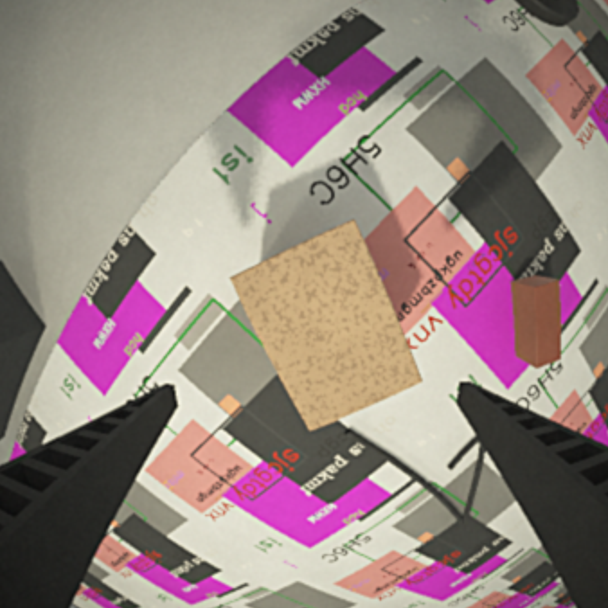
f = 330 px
What's the approach-axis offset to the box at (328, 326) from the fingertips (cm)? Roughly is fine. 4
What's the approach-axis offset to the block at (536, 321) from the fingertips (cm)? Roughly is fine. 9
What's the approach-axis offset to the spot at pixel (319, 382) from the fingertips (cm)? Roughly is fine. 4
What's the approach-axis offset to the spot at pixel (448, 506) from the fingertips (cm)? Roughly is fine. 11
What's the approach-axis offset to the spot at pixel (375, 544) from the fingertips (cm)? Roughly is fine. 11
